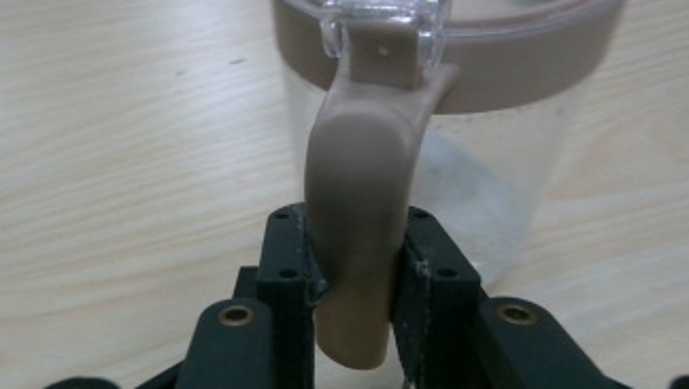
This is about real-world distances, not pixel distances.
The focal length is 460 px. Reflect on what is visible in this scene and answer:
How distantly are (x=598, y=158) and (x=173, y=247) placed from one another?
173 mm

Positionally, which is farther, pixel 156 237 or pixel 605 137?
pixel 605 137

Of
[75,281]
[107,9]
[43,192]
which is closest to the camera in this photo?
[75,281]

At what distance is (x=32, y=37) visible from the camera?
0.951ft

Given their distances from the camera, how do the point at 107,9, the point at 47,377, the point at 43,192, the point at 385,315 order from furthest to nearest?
the point at 107,9, the point at 43,192, the point at 47,377, the point at 385,315

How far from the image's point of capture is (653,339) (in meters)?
0.141

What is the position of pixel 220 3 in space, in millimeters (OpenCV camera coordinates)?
(-86, -131, 314)

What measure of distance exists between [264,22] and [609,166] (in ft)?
0.686

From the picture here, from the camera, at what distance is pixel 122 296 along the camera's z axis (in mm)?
153

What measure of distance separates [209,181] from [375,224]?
12.8cm

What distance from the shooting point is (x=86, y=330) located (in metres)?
0.144

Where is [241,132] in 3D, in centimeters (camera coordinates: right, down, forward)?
(-4.8, -2.9, 21.3)

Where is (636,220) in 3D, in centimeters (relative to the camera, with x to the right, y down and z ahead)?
(10.5, 0.9, 17.3)

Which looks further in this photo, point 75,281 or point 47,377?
point 75,281

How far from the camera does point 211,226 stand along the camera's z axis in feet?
0.571

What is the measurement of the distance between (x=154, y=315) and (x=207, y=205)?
0.050 meters

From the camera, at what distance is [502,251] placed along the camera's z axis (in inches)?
6.23

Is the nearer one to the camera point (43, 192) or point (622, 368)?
point (622, 368)

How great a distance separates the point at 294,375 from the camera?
7.7 cm

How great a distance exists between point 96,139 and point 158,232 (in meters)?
0.074

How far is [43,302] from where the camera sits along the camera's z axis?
0.495 feet

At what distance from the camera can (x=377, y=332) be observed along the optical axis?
91 millimetres

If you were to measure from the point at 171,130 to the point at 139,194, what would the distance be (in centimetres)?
4.3
